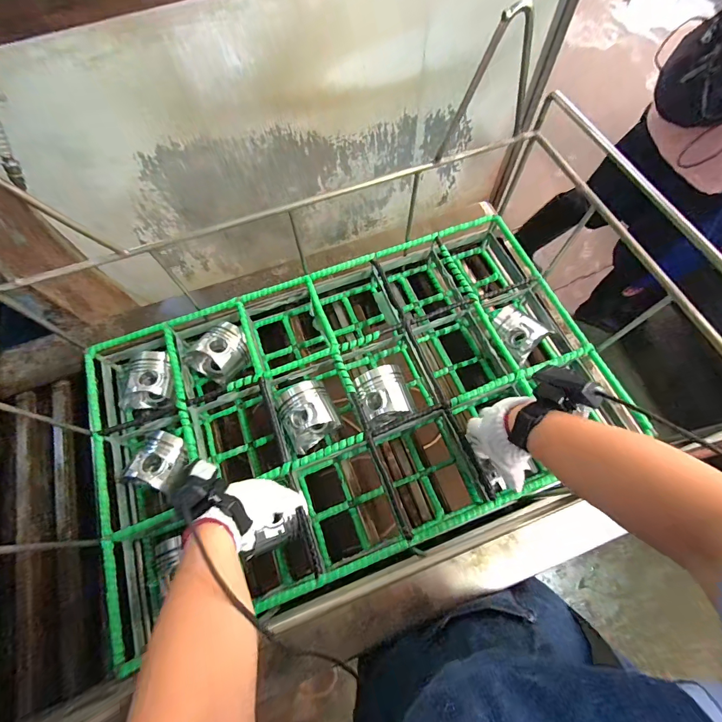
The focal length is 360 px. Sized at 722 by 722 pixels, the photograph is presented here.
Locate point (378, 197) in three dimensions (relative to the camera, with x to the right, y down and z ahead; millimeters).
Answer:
(64, -589, 1299)

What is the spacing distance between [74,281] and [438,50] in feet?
3.43

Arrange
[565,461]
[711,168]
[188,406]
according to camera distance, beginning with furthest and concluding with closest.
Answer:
[711,168] → [188,406] → [565,461]

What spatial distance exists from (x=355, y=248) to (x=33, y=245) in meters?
0.62

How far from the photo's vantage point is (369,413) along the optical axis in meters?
0.58

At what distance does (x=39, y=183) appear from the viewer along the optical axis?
2.849ft

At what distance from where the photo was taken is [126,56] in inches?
29.31

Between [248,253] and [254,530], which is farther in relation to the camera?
[248,253]

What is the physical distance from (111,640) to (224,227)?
3.536ft

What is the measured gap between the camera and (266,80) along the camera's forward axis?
86.1 centimetres

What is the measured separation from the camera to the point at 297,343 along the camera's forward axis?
0.71 metres

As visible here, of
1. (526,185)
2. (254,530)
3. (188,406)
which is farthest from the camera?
(526,185)

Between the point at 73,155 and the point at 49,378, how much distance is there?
548 mm

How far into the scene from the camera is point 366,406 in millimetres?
586

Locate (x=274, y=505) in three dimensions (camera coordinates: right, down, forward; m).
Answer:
(-0.121, 0.201, 0.500)

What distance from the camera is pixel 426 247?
2.349ft

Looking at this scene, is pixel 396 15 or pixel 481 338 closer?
pixel 481 338

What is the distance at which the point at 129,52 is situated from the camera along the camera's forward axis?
0.74m

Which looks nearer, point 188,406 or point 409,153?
point 188,406

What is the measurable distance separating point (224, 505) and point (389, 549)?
0.748ft

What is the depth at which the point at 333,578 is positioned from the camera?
472 millimetres

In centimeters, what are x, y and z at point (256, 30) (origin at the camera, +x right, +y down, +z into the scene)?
(-22.6, -71.6, 77.9)

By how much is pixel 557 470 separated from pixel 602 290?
124.0cm
